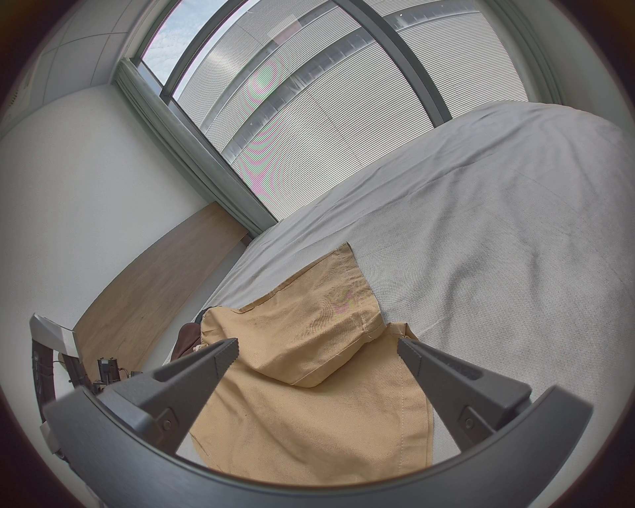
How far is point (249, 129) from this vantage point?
3.289ft

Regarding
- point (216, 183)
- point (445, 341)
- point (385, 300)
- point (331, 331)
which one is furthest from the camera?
point (216, 183)

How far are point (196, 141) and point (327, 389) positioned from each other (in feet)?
5.12

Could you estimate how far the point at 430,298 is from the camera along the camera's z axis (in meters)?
0.16

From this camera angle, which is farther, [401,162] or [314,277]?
[401,162]

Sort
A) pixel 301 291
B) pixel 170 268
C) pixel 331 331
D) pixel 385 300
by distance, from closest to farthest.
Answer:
pixel 331 331
pixel 385 300
pixel 301 291
pixel 170 268

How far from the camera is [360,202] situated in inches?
20.03

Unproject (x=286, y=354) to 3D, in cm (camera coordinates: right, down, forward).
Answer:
(-3.7, 11.7, 18.3)

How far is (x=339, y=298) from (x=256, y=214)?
122.0cm

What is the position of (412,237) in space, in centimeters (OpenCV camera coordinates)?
(15.0, -2.6, 24.9)

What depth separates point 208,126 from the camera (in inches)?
39.91

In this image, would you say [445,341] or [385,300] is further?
[385,300]

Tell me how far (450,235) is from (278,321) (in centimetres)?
30.5

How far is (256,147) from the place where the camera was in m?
1.07

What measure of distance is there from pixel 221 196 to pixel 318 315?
1353 millimetres

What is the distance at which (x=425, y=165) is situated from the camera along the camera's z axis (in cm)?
41.2

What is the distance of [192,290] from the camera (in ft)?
2.89

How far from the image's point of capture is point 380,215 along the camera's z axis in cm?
37.2

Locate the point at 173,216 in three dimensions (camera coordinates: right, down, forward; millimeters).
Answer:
(-1036, -270, 1000)

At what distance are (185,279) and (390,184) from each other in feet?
3.75

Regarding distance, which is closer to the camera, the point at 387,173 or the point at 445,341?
the point at 445,341

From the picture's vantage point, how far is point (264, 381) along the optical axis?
185mm

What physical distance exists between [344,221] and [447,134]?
1.922ft
